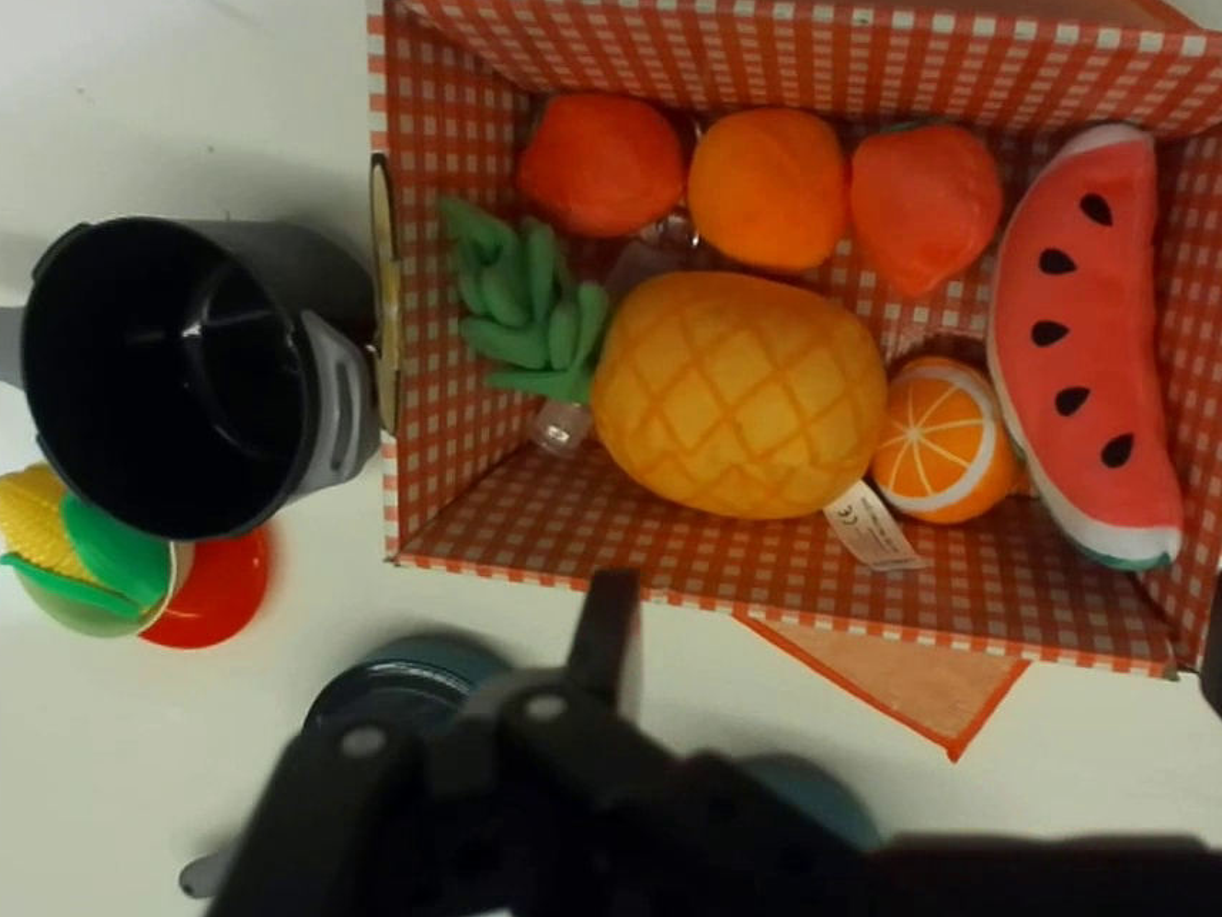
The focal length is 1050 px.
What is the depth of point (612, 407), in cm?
34.2
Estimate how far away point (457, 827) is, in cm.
11.2
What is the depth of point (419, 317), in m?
0.335
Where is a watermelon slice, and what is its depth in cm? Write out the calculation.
Pixel: (1088, 344)
Edge pixels: (1064, 146), (1095, 560)
Span in the image = √((1095 − 1064)² + (560 − 146)²) = 415 px
Real span ≈ 13.1 cm
Distance from the camera = focal length × real span ÷ span in the image = 1050 × 13.1 ÷ 415 = 33.1 cm
